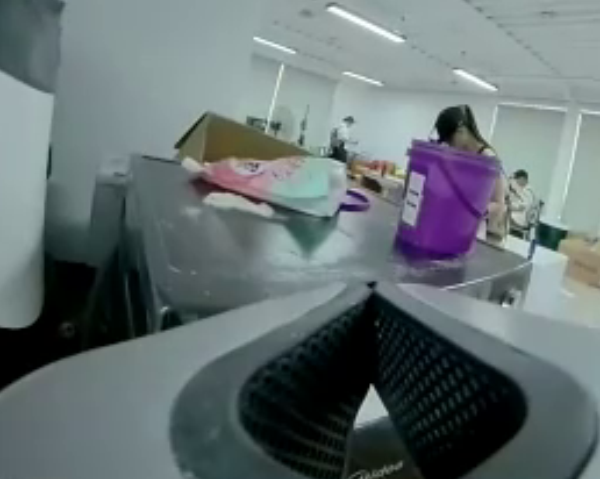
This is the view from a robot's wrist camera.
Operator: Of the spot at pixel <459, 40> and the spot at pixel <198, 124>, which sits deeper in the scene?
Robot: the spot at pixel <459, 40>
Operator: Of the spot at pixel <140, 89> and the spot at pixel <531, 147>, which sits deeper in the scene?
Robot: the spot at pixel <531, 147>
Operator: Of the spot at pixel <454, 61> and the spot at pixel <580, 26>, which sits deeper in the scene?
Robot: the spot at pixel <454, 61>
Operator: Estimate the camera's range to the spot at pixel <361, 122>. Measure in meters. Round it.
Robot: 4.4 meters
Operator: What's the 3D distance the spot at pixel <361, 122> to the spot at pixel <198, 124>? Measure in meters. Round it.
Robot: 3.7 meters
